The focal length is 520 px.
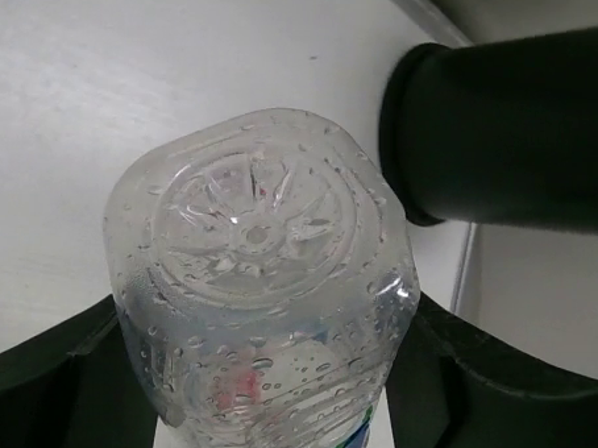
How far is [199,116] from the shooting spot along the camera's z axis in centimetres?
42.4

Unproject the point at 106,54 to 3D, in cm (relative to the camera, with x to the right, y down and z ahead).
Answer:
(-13.8, -12.1, 36.4)

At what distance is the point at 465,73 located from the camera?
21.19 inches

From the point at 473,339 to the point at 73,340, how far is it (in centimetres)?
7.2

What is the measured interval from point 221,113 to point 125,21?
0.343ft

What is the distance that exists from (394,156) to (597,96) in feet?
0.707

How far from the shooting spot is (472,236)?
0.778m

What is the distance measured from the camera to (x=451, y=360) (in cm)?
8.1

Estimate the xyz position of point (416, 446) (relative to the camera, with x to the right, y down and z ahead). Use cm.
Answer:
(2.4, 4.5, 10.3)

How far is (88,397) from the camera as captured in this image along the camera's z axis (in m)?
0.088

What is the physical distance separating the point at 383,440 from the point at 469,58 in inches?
18.65

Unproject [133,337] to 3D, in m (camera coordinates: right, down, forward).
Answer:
(-0.036, 0.025, 0.112)

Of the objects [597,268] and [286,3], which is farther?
[597,268]

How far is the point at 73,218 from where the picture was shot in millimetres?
359

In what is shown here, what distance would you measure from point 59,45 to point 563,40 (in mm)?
438

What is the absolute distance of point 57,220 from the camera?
35.2cm

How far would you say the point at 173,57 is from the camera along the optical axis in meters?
0.401

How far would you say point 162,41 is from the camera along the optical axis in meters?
0.393

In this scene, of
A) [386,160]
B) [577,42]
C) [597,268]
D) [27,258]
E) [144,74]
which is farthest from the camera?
[597,268]

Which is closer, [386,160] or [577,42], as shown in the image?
[577,42]

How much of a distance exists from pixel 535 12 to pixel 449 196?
30.2 centimetres

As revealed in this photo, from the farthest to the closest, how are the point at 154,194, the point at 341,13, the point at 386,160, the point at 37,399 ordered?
the point at 386,160
the point at 341,13
the point at 154,194
the point at 37,399

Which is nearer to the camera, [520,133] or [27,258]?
[27,258]
